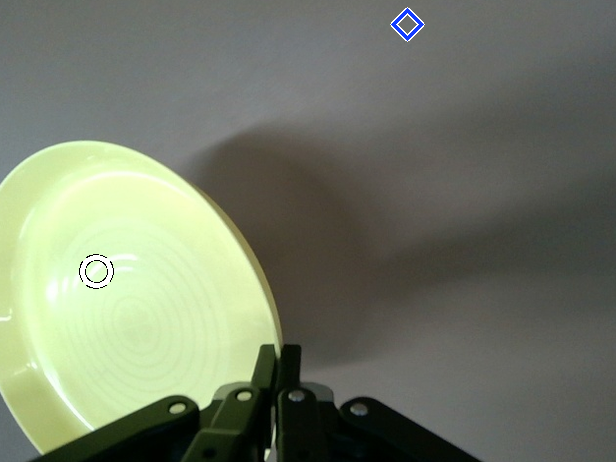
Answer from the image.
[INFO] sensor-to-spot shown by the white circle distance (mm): 197
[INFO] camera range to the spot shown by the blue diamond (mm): 217
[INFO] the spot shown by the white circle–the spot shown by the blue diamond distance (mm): 219
